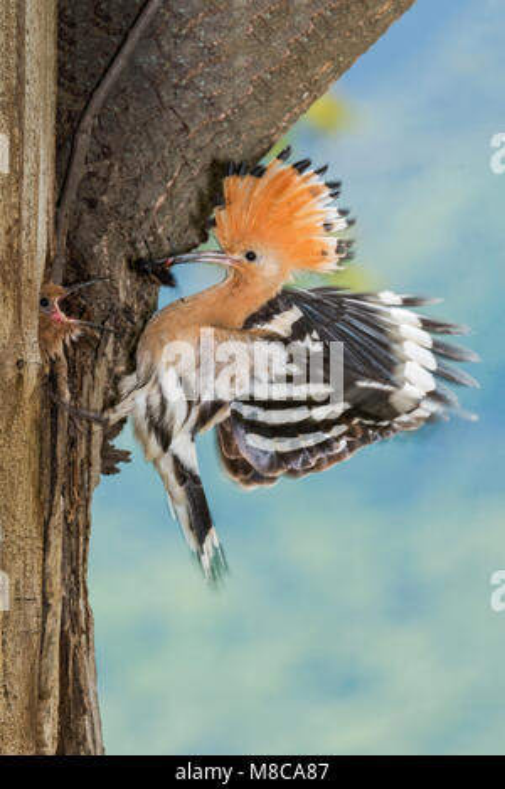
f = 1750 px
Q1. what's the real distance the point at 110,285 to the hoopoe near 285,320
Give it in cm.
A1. 11.9 cm

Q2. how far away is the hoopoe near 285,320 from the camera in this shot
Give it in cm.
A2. 117.2 cm

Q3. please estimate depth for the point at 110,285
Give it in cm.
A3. 116.8 cm

